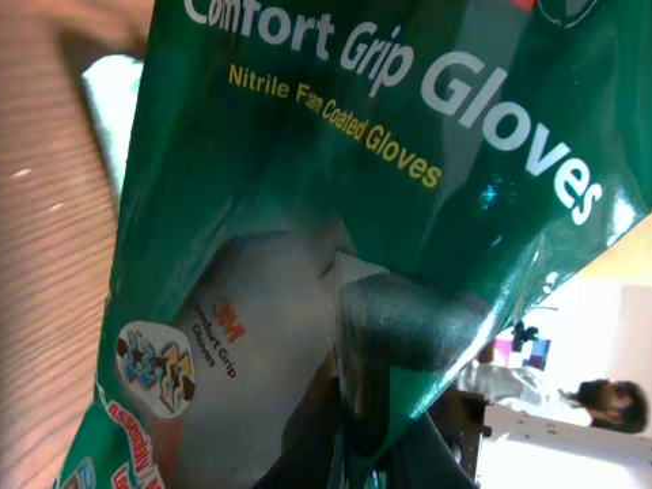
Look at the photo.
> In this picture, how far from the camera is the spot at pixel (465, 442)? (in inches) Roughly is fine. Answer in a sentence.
The depth of the spot at pixel (465, 442) is 17 in.
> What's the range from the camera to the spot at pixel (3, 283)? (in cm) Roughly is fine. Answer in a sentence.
Along the camera's viewing axis, the spot at pixel (3, 283) is 15 cm out.
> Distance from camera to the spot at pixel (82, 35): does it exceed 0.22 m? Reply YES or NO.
NO
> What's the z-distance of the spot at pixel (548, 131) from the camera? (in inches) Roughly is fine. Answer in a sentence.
From where the picture was taken, the spot at pixel (548, 131) is about 2 in away.
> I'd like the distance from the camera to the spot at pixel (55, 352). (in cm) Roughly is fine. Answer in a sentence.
The estimated depth of the spot at pixel (55, 352) from the camera is 17 cm.
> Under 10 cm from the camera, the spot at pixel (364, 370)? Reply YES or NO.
YES
